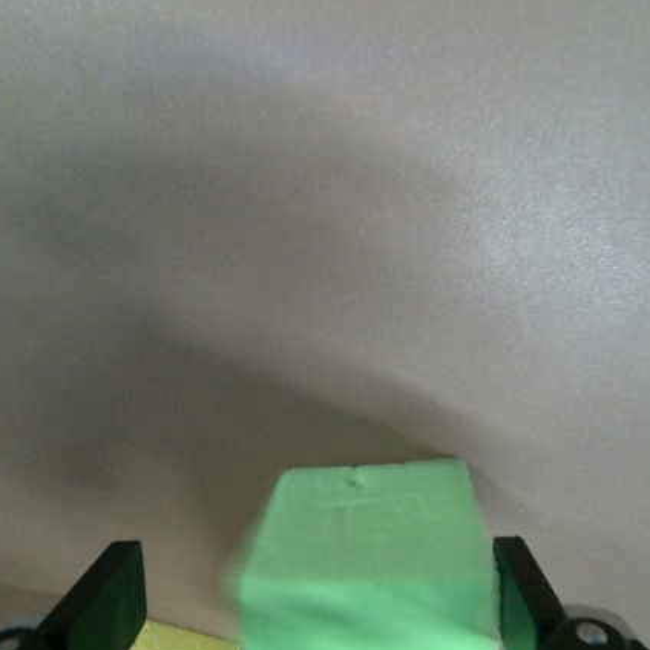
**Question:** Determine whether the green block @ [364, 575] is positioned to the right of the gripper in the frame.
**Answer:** yes

